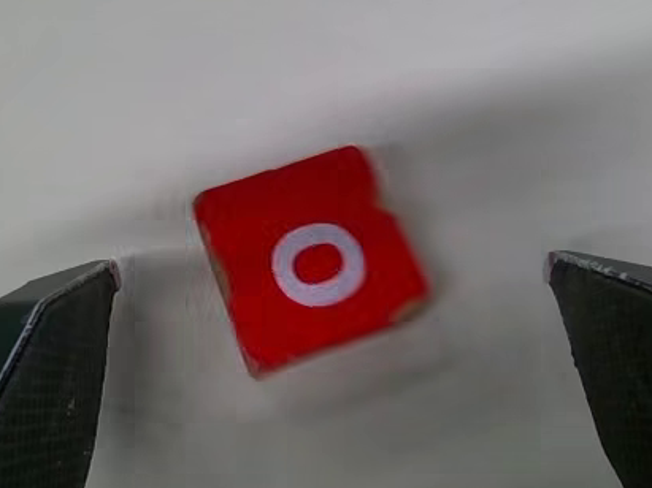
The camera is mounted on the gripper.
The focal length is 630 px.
**Question:** camera to the block at (x=310, y=260) distance pls
**Answer:** 0.102m.

**Question:** How far does the camera sit from the spot at pixel (x=503, y=317)?
**Answer:** 0.105m.

**Question:** Depth to the spot at pixel (x=175, y=279), please.
**Answer:** 0.106m.

**Question:** I'd like the distance from the camera to the spot at pixel (x=94, y=308).
**Answer:** 0.086m.

